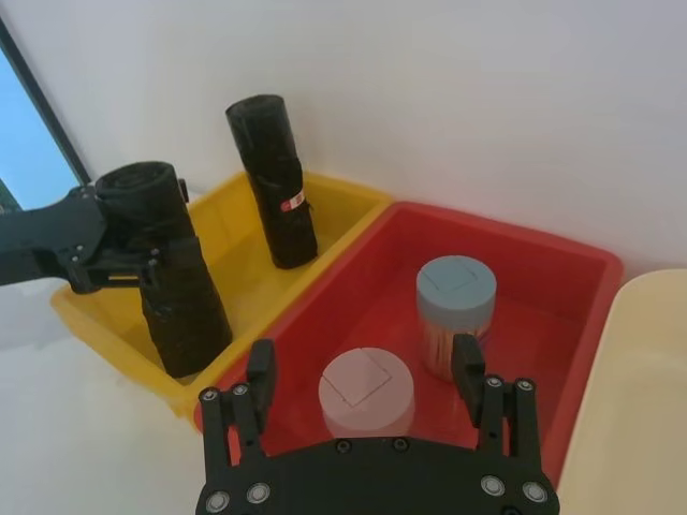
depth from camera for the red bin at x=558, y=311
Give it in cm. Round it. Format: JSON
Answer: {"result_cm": 32}
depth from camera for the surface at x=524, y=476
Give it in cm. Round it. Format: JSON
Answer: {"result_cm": 10}
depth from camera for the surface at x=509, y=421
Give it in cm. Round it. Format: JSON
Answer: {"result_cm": 14}
